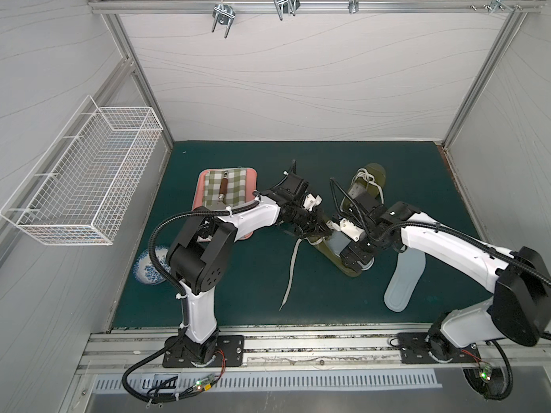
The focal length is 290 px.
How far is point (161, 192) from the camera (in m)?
1.074
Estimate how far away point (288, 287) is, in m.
0.851
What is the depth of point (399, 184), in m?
1.059
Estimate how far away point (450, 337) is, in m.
0.634
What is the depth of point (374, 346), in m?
0.772
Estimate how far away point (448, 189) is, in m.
1.098
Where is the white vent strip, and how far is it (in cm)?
(343, 381), 71.3 cm
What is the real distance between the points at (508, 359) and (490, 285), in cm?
45.2
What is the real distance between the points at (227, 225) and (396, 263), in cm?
60.3
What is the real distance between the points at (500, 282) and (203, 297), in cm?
50.0
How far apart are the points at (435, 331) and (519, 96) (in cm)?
72.8
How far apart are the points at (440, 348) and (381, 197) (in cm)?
49.0
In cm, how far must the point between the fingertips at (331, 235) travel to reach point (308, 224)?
10.8
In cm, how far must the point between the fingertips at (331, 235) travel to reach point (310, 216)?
11.2
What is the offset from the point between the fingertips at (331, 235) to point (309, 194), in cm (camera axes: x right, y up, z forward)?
-6.6, 12.2, 0.9
